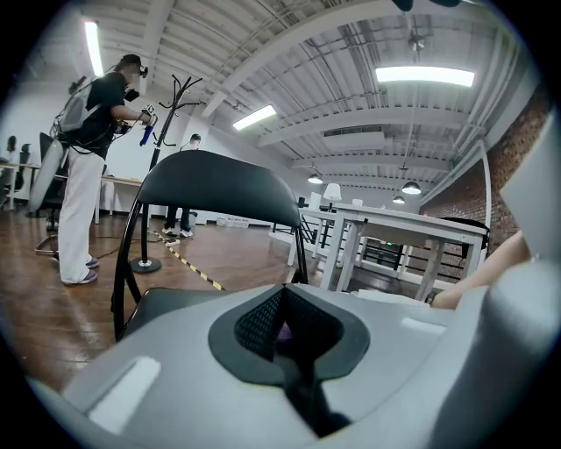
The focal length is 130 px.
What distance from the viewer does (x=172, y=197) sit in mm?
257

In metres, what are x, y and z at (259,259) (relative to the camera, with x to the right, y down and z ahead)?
(-0.293, 0.497, 1.719)

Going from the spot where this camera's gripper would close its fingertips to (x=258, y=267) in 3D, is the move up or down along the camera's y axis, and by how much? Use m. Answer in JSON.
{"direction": "down", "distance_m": 0.463}

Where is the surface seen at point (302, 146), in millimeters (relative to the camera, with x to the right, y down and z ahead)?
(687, -2394, 3801)

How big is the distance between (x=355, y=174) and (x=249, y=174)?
5474 millimetres

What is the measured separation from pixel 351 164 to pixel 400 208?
8.349 ft

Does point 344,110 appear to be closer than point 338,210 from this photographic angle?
No

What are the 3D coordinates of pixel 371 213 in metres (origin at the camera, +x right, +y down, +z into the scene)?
(0.461, -0.043, 0.600)

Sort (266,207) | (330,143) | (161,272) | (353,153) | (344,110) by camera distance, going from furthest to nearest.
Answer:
1. (353,153)
2. (330,143)
3. (344,110)
4. (161,272)
5. (266,207)

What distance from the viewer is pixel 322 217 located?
1.449m

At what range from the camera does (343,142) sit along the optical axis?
9.111 ft

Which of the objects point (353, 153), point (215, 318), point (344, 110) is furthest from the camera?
point (353, 153)

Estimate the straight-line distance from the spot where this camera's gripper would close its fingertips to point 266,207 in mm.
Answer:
287

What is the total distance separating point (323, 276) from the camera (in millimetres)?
732

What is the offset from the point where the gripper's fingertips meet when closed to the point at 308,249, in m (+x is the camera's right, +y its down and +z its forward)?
(0.561, 0.506, 2.514)

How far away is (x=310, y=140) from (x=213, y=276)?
398.0 cm

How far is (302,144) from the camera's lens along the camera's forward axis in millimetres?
3705

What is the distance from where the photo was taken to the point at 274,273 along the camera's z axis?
4.551ft

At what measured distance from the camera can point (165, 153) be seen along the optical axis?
218.2 centimetres

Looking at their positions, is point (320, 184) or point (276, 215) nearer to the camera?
point (276, 215)

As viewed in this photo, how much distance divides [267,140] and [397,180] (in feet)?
15.544

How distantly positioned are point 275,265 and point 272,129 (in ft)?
11.702

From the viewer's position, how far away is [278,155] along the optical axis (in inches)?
173.17

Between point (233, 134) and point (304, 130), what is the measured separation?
1.963 metres

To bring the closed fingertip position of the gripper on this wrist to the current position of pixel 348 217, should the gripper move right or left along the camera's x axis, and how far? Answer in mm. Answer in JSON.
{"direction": "right", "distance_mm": 362}

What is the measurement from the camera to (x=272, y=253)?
2.041 m
